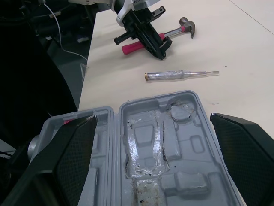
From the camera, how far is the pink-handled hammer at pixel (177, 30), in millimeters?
It's 386 mm away.
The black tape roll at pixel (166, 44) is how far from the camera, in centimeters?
The depth is 33.0 cm.
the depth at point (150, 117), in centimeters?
Close to 25.0 cm.
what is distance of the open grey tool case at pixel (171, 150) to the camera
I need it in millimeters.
The depth is 204 mm.
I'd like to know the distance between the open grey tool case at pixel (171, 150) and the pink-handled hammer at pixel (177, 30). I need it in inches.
It's about 11.6 in.
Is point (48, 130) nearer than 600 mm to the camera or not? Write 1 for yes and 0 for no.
1
